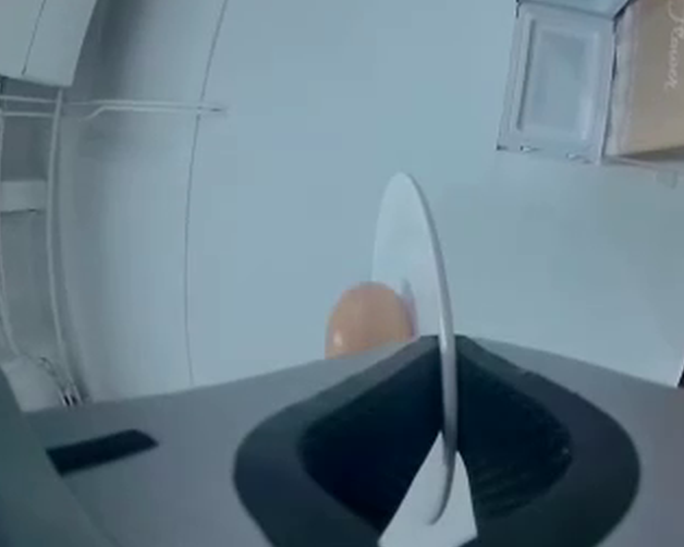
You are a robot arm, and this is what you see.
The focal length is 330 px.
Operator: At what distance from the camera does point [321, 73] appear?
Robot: 104.6 cm
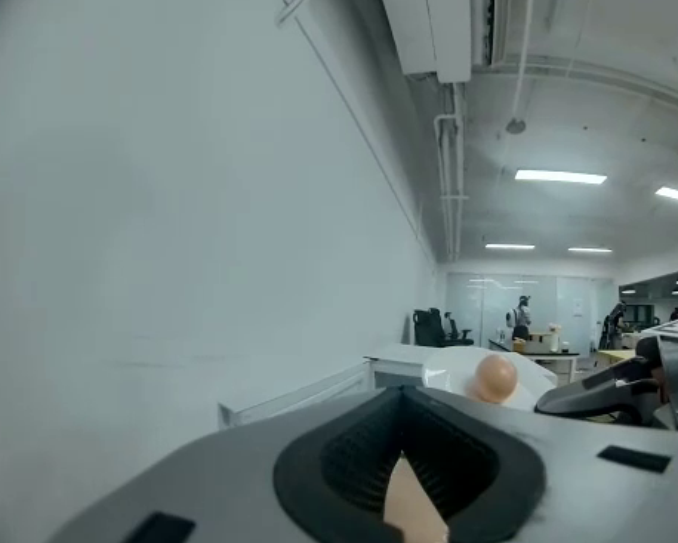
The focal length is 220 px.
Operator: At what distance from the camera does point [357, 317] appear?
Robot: 129.9 cm
